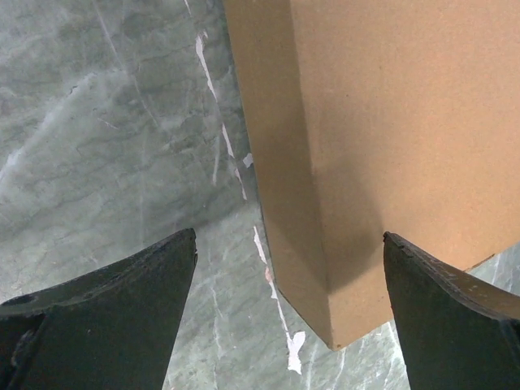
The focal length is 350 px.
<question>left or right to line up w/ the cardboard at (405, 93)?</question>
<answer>Right.</answer>
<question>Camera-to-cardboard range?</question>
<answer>Approx. 14.6 centimetres.</answer>
